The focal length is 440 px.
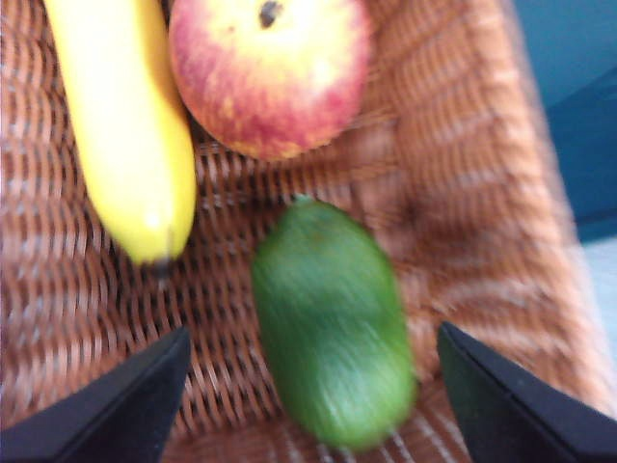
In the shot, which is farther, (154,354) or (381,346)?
(381,346)

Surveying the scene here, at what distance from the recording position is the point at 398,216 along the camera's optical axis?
0.196 m

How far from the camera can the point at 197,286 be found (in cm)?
18.9

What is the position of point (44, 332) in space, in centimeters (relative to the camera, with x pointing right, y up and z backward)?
(-9.3, -3.4, -15.1)

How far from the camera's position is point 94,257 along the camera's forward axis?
17.7 cm

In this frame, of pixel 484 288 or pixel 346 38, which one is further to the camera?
pixel 484 288

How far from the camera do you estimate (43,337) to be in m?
0.150

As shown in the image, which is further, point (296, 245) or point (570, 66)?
point (570, 66)

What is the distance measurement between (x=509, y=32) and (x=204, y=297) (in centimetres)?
15.6

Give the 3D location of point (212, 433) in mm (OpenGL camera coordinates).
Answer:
(-43, -84, -183)

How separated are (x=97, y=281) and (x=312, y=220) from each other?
93mm

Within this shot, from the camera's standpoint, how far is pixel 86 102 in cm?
15.3

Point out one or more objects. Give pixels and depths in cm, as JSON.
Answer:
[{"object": "red-yellow apple", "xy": [269, 72], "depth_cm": 13.5}, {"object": "avocado", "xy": [333, 322], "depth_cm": 13.5}, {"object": "yellow banana", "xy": [126, 125], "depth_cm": 15.2}, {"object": "wicker basket", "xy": [464, 193], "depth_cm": 16.6}]

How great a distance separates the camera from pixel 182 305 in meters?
0.188

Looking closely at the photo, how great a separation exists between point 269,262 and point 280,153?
40 millimetres

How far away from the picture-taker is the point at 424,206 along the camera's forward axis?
7.36 inches

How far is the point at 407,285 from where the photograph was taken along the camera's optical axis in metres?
0.192

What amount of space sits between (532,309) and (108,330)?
160mm
